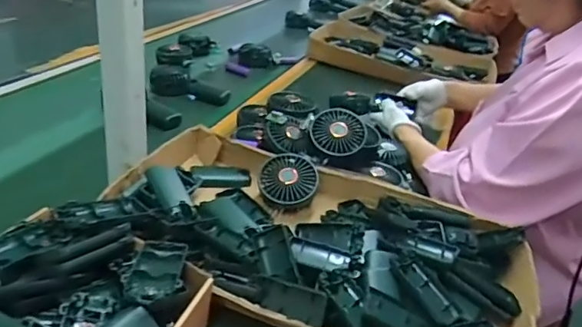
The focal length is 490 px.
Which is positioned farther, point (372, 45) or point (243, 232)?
point (372, 45)

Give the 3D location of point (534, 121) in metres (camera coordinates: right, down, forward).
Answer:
(0.325, -0.056, 0.659)

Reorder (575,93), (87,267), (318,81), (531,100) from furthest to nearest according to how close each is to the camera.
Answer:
(318,81)
(531,100)
(575,93)
(87,267)

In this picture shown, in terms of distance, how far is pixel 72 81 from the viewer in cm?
101.2

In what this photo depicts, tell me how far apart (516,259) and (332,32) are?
1.069 m

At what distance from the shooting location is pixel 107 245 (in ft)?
1.588

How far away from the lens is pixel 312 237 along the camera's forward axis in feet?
2.116

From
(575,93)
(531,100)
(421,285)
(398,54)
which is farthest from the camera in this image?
(398,54)

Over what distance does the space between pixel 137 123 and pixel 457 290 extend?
448 millimetres

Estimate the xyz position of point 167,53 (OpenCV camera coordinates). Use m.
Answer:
(-0.305, -0.273, 1.222)

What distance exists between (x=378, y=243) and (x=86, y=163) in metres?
0.495

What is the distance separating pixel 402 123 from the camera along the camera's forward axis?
957mm

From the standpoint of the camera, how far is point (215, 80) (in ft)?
3.857

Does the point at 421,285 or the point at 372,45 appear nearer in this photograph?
the point at 421,285

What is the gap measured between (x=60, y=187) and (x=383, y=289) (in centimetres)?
51.9

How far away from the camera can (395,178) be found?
0.794m

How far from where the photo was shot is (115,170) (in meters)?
0.664

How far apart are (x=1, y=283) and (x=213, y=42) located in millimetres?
999

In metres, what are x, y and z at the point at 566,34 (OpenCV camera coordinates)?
(0.392, -0.183, 0.702)

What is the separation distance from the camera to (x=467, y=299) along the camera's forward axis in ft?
1.933

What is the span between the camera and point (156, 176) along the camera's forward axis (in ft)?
2.096

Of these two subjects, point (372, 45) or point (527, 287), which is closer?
point (527, 287)

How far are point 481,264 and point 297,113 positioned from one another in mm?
382
